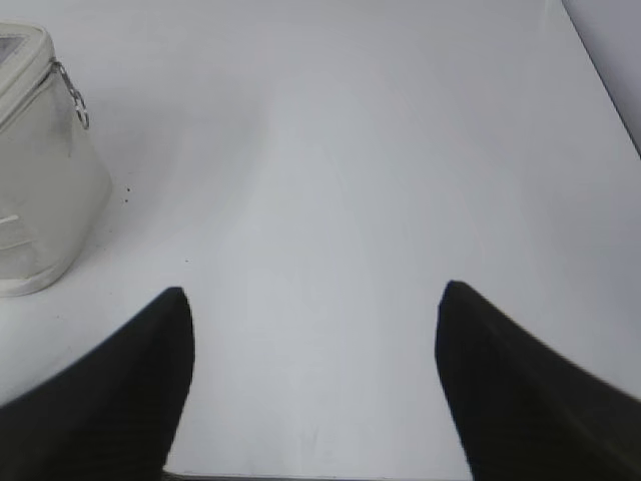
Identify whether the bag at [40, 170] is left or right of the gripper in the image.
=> Left.
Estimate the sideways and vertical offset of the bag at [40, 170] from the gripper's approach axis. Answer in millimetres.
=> Left: 182 millimetres, down: 33 millimetres.
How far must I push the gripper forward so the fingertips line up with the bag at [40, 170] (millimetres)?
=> 223 millimetres.
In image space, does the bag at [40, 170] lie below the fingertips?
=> No.
